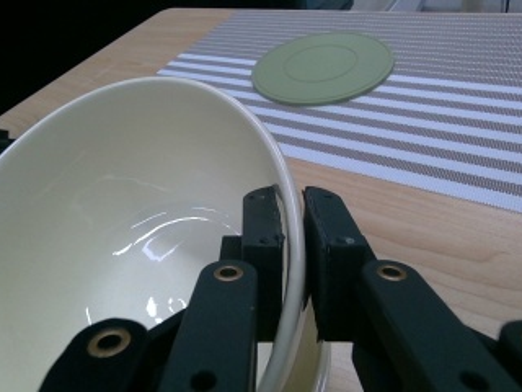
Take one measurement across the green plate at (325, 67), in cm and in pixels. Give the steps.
Physical size ≈ 15.8 cm
Edge pixels: (252, 77), (394, 59)
Apparent size = √((394 - 252)² + (77 - 59)²) = 143 px
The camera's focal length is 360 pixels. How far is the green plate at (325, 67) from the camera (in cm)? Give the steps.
Depth = focal length · physical size / apparent size = 360 · 15.8 / 143 = 39.8 cm
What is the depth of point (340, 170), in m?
0.292
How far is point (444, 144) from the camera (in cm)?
28.8
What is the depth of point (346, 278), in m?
0.075
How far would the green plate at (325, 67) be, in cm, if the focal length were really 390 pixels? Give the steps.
Depth = focal length · physical size / apparent size = 390 · 15.8 / 143 = 43.1 cm
